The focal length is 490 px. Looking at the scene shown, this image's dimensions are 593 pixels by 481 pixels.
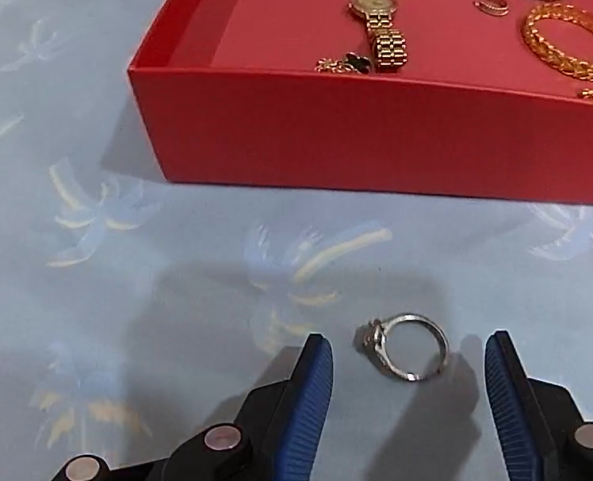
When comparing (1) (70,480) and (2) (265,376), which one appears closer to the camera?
(1) (70,480)

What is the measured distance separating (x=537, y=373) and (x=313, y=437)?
0.233ft

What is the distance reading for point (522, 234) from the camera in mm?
151

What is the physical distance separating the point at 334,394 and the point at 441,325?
0.038 meters

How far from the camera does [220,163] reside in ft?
0.510

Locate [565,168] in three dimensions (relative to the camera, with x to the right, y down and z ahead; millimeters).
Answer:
(86, -23, 139)

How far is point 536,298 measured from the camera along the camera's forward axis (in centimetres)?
13.8

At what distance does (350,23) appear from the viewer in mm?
215

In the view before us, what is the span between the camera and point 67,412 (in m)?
0.127

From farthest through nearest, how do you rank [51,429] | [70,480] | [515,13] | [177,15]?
[515,13] → [177,15] → [51,429] → [70,480]

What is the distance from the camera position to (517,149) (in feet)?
0.441

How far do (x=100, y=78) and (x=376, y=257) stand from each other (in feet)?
0.488

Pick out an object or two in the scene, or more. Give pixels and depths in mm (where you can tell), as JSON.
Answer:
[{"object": "red tray", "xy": [454, 147], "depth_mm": 138}, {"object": "bed sheet", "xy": [10, 337], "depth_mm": 139}, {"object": "silver ring", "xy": [407, 347]}]

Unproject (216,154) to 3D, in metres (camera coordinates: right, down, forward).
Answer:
(-0.026, -0.026, 0.152)

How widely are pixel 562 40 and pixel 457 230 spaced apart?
0.465ft

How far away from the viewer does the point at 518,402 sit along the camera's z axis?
8.4cm

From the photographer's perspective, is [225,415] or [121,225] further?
[121,225]

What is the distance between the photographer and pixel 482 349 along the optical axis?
13.1 cm
